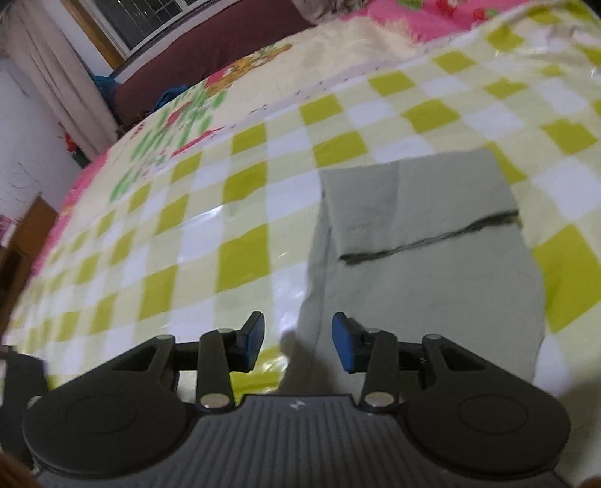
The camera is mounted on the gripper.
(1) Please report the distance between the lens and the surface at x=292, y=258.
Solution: Somewhere near 210 millimeters.
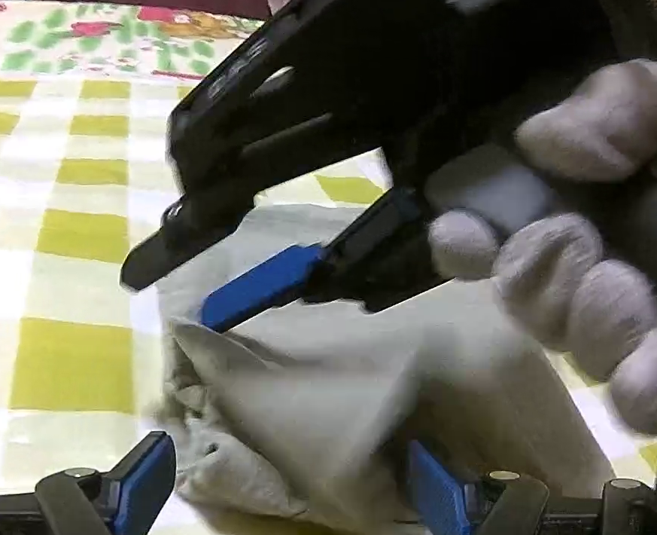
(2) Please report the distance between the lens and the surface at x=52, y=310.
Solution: Somewhere near 259 millimeters.
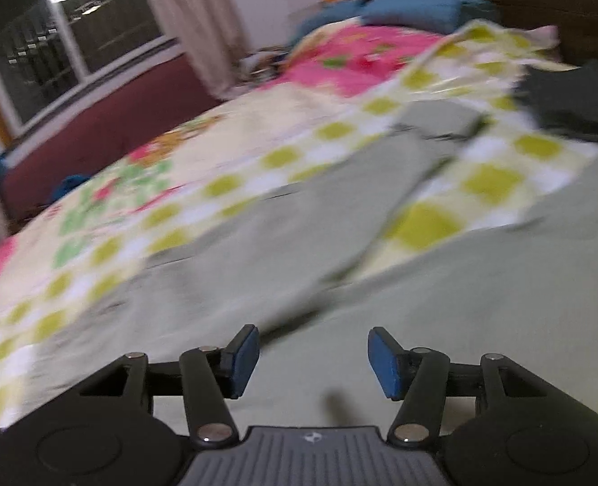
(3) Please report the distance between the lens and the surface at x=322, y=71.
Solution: Somewhere near 787 millimeters.
